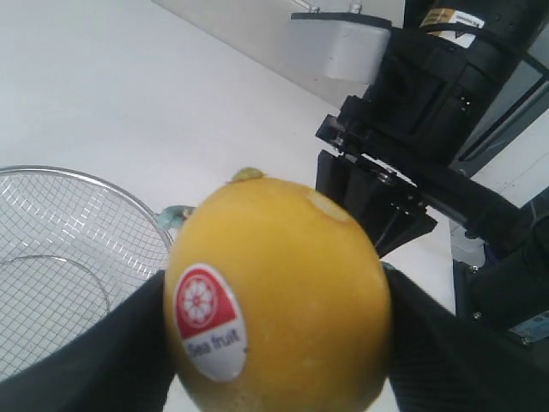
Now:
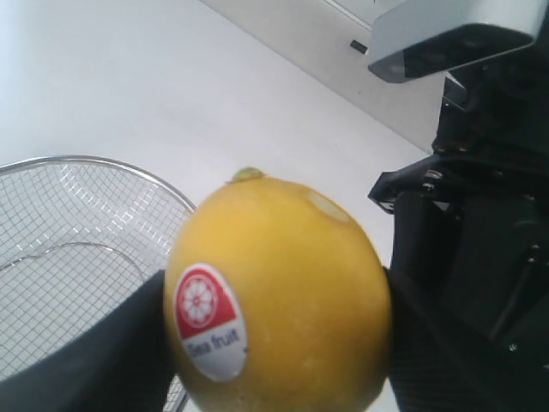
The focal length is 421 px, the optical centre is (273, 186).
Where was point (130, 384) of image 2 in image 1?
on the gripper
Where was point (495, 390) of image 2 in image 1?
on the gripper
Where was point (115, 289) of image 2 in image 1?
[72, 300]
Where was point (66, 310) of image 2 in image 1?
[21, 326]
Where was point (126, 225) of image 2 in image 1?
[79, 233]
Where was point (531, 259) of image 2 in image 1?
moved
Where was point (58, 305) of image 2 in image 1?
[12, 322]
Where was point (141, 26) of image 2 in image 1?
[84, 27]
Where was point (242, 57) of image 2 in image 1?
[192, 52]
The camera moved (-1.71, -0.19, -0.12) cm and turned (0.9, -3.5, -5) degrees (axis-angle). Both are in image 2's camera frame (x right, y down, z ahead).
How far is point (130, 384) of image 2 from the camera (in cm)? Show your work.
In image 1: it moves with the camera, so can't triangulate
Depth by eye ≈ 8.0 cm
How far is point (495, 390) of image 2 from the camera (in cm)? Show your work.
In image 1: it moves with the camera, so can't triangulate
Depth by eye ≈ 6.4 cm
